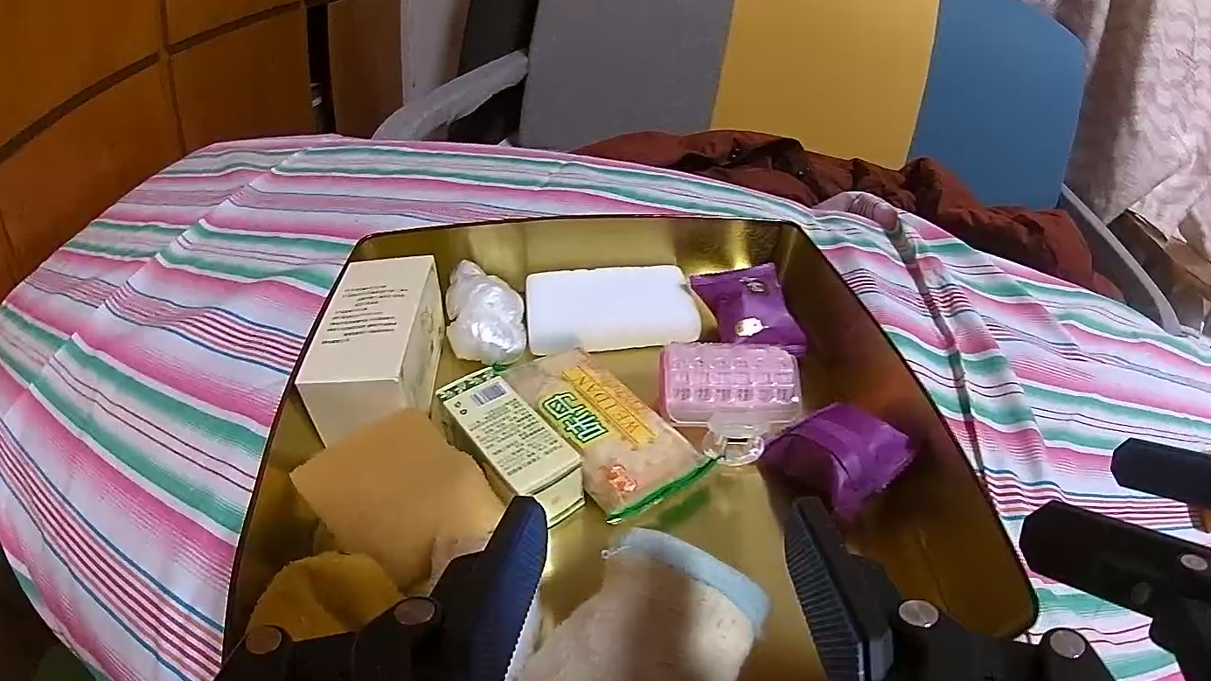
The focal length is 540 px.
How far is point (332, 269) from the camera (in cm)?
33.1
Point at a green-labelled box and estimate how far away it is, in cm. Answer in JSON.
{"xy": [507, 440], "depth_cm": 20.3}
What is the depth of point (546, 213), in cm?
41.1
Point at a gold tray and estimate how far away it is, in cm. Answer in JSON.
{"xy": [887, 357], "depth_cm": 24.8}
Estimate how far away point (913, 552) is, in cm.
21.8
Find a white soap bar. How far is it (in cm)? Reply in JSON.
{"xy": [609, 306], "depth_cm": 30.1}
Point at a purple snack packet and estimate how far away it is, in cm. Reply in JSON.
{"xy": [748, 313], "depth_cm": 29.2}
